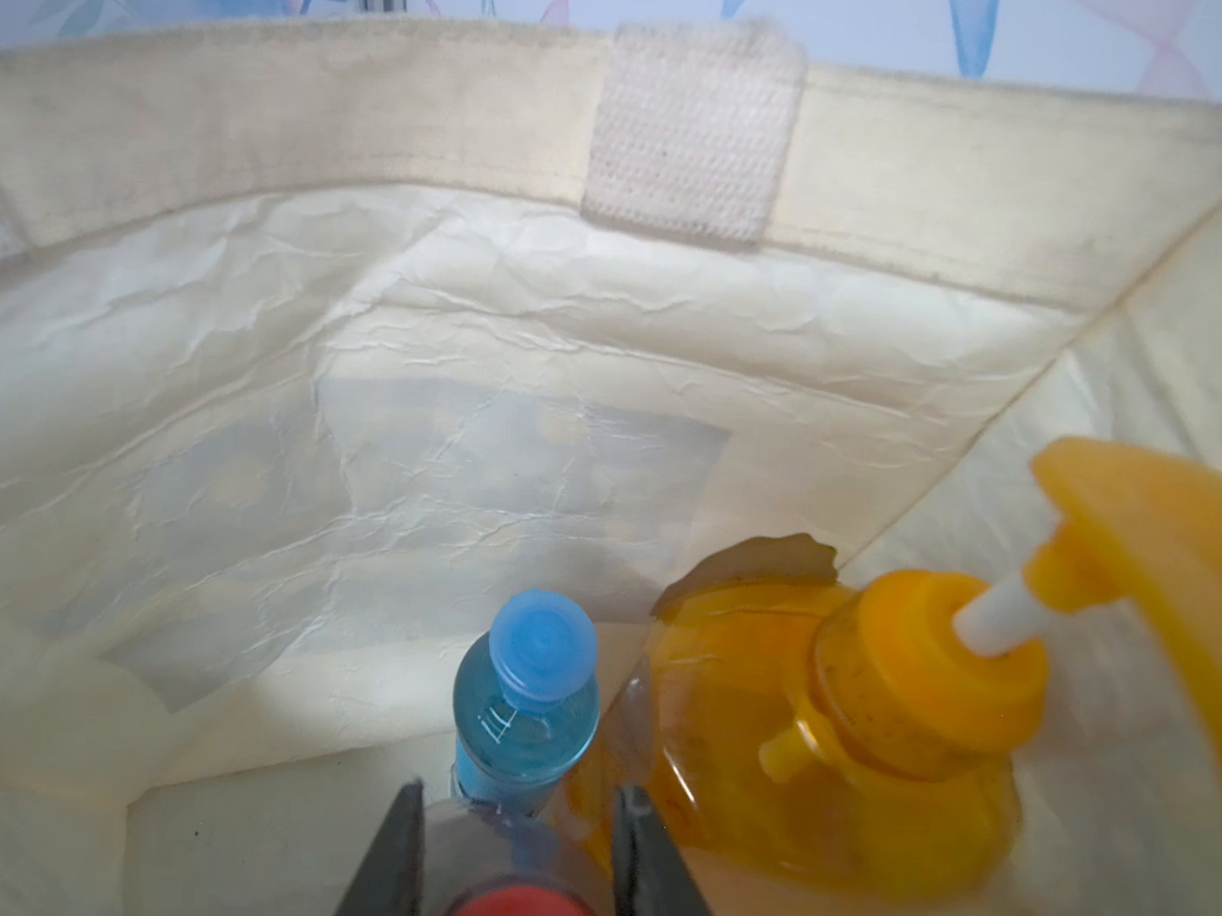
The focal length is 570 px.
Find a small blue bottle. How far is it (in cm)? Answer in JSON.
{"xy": [525, 679], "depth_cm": 16.1}
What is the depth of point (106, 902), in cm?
23.7
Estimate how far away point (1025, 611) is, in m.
0.092
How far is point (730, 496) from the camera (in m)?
0.200
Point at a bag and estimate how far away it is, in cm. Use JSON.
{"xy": [282, 338], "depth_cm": 15.1}
